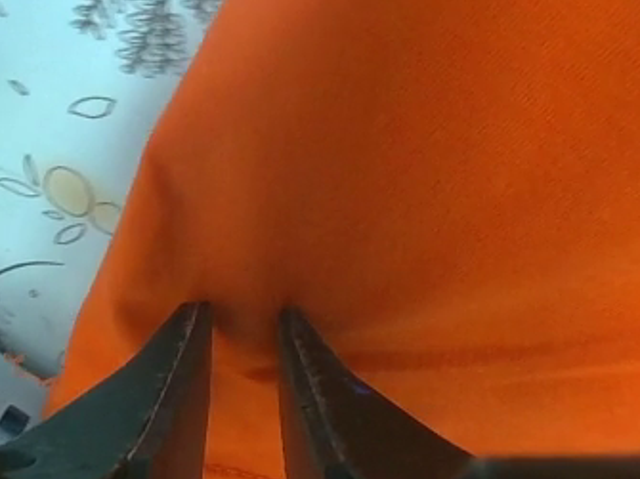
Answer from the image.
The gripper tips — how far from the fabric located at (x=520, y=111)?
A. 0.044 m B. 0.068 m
B
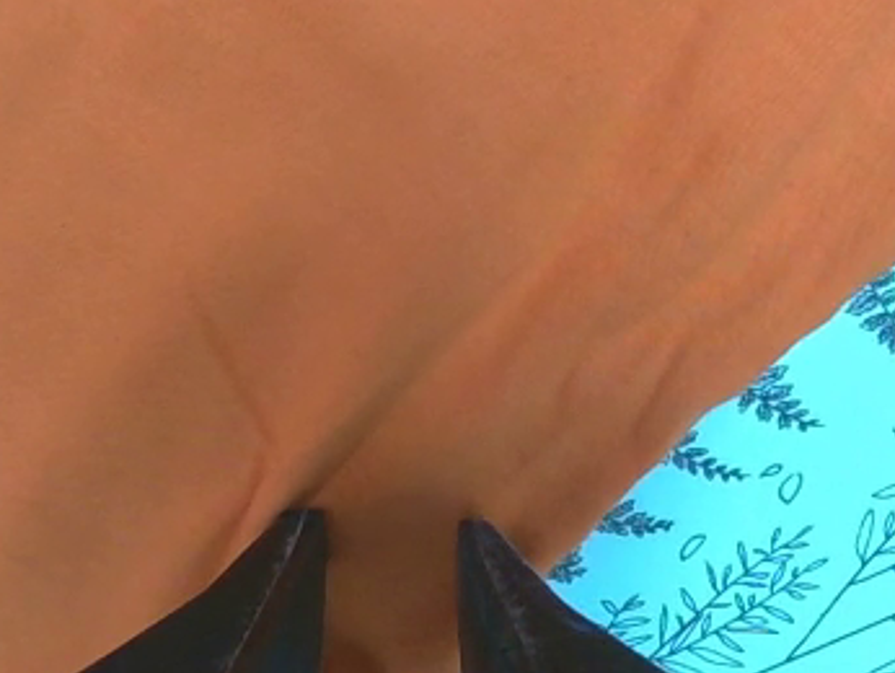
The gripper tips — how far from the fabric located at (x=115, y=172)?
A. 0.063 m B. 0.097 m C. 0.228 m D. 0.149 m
A
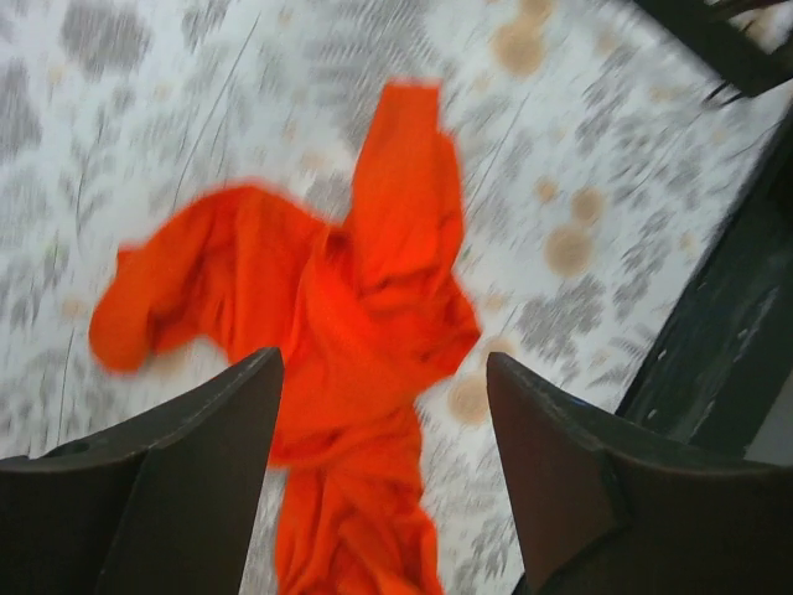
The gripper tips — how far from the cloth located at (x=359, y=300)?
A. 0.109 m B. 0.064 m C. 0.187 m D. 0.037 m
C
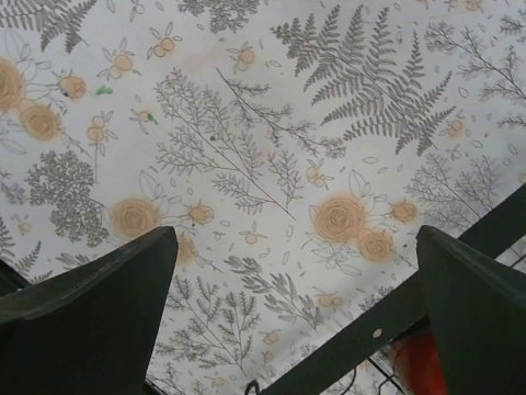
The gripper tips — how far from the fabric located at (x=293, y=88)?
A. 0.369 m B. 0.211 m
B
